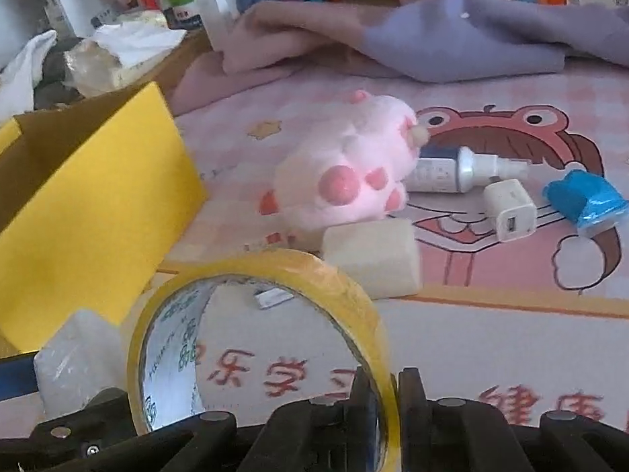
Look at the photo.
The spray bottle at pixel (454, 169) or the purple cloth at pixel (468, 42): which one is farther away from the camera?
The purple cloth is the farther one.
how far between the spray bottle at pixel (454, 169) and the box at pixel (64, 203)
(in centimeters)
26.1 cm or so.
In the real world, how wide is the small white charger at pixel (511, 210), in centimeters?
2.9 cm or so.
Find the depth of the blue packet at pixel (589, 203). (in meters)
I'd say 0.293 m.
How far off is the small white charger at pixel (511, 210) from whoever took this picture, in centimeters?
It's about 29.8 cm away.
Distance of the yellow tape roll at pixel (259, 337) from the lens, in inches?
Estimated at 11.8 in.
